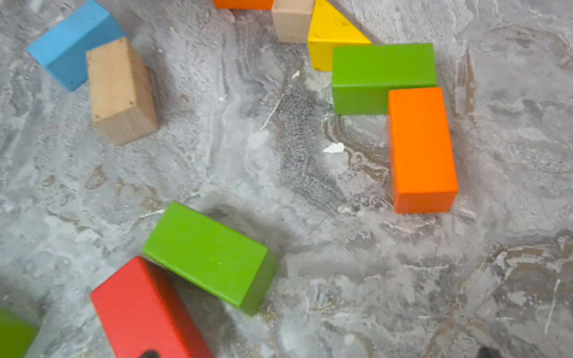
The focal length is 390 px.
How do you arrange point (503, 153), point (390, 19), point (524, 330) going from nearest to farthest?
point (524, 330)
point (503, 153)
point (390, 19)

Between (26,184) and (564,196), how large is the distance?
0.330 m

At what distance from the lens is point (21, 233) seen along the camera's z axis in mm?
258

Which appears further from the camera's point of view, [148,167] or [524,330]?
[148,167]

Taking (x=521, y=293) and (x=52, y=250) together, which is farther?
(x=52, y=250)

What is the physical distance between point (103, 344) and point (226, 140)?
0.125 meters

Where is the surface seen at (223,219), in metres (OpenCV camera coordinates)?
(-0.036, 0.021, 0.234)

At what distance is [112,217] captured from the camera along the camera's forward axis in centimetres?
25.0

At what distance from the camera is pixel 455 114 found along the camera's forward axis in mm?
232

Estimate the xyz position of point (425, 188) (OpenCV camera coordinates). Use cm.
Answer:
(6.9, 0.4, 18.7)

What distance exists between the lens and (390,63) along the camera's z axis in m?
0.221

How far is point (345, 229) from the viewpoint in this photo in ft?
0.714

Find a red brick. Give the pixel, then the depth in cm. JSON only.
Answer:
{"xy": [148, 326], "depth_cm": 18.9}

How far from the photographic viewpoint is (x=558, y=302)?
181 millimetres

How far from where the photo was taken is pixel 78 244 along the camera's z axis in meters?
0.247

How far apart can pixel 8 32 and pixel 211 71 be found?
0.194m

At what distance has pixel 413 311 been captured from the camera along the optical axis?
0.194 m

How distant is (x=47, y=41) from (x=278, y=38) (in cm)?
16.2

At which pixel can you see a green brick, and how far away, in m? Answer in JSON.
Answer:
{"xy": [208, 258], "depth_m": 0.196}
